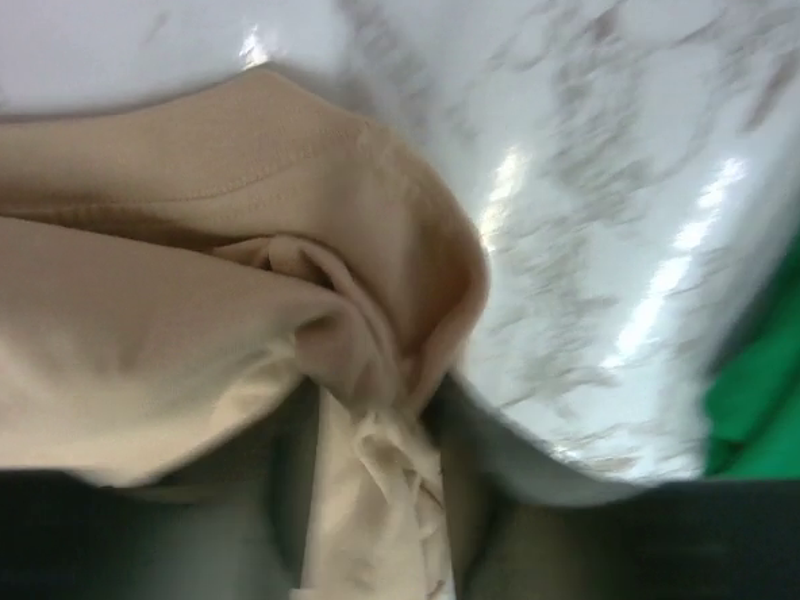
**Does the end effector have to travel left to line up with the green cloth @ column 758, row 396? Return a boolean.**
false

